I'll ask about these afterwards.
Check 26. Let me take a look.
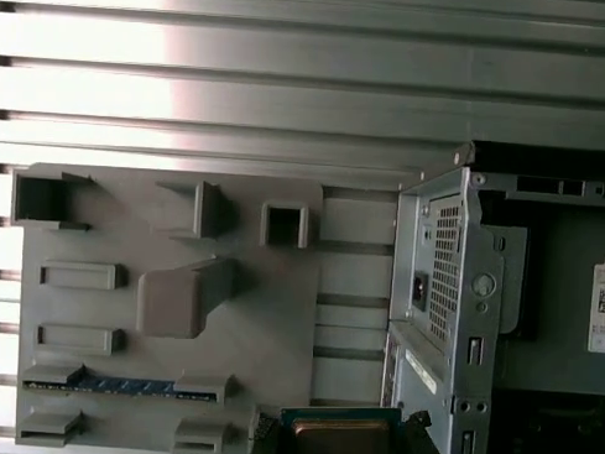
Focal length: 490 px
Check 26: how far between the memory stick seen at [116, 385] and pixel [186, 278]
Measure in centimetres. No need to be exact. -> 17
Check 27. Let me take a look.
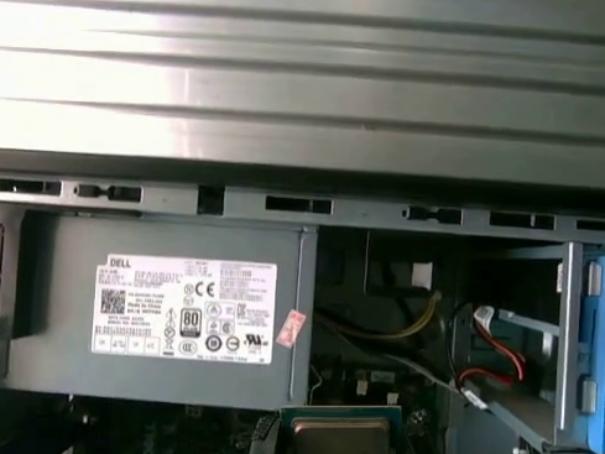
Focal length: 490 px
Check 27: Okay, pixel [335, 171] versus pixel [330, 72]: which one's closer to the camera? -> pixel [335, 171]
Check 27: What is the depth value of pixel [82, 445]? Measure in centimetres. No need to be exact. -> 28
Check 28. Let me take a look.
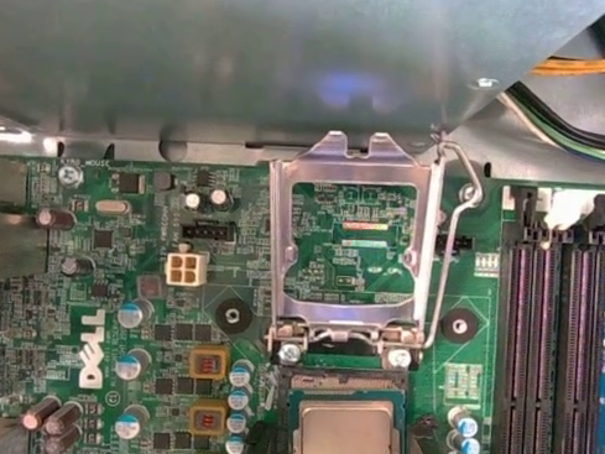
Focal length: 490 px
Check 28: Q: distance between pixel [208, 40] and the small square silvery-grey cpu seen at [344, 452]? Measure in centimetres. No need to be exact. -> 13
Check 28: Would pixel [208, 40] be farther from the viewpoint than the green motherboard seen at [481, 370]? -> No
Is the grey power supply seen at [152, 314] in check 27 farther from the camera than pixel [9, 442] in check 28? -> Yes
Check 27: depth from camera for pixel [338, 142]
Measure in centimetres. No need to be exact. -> 37
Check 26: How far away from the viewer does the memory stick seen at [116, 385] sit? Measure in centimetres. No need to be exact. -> 35
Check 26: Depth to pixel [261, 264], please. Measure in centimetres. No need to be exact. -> 36
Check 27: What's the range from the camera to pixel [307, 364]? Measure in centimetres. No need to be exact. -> 21
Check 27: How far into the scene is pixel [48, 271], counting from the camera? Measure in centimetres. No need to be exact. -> 21
